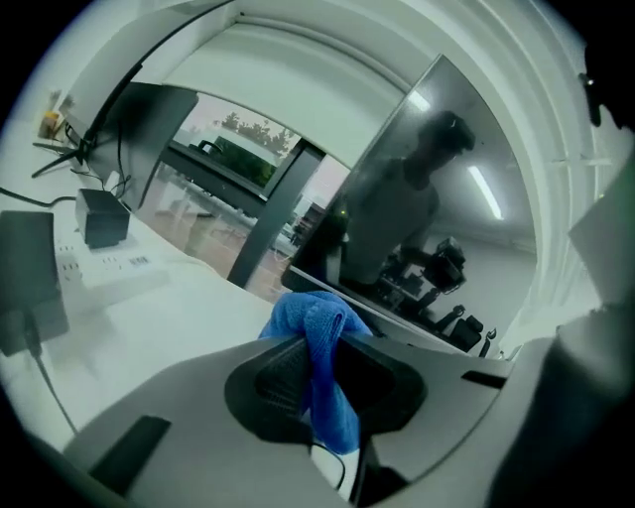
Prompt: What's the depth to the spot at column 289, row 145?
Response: 48.6cm

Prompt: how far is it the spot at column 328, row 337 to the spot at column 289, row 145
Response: 62.3cm

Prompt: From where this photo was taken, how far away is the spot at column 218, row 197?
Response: 48.8cm

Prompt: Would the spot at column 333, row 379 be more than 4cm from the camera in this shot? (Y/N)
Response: Y

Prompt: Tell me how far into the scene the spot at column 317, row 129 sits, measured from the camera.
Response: 43.9cm

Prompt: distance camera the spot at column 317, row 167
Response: 50.4cm

